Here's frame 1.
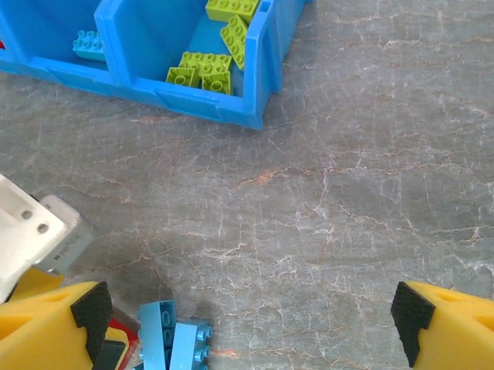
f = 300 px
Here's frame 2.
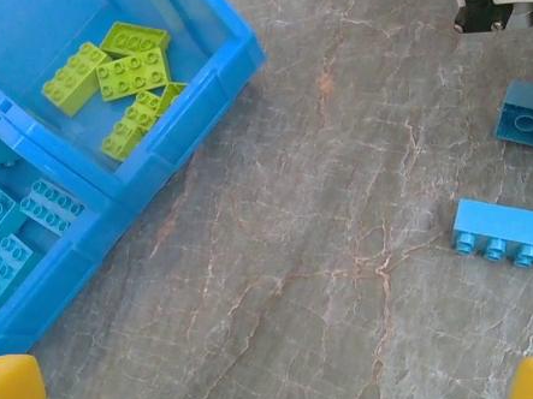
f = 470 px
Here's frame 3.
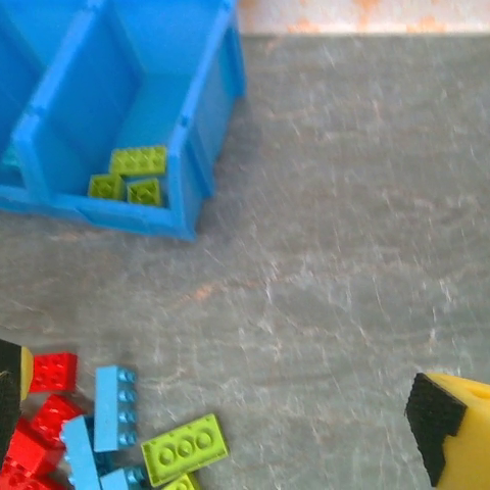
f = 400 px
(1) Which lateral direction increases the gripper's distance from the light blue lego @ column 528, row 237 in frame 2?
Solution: left
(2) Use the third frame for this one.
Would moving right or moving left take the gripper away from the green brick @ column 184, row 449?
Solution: right
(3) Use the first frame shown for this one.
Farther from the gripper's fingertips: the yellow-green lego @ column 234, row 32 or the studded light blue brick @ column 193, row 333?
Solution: yellow-green lego
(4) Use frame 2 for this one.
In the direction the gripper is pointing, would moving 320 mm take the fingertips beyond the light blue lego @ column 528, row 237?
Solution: yes
